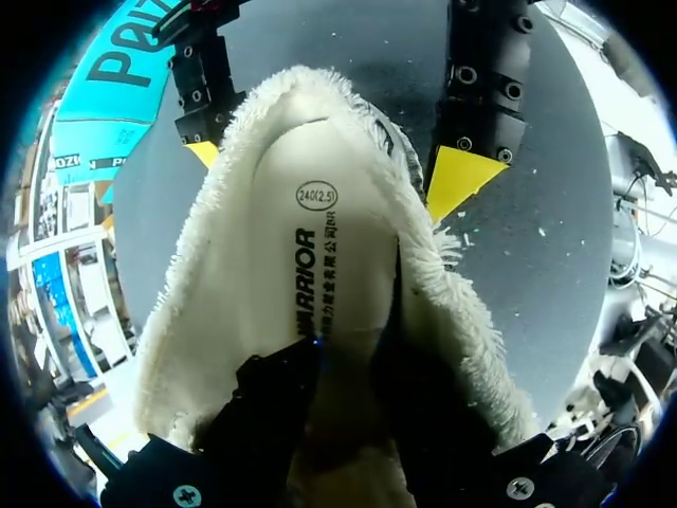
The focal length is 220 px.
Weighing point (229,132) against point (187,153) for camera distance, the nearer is point (229,132).
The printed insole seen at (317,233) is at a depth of 10 cm.
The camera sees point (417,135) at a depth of 8 cm.
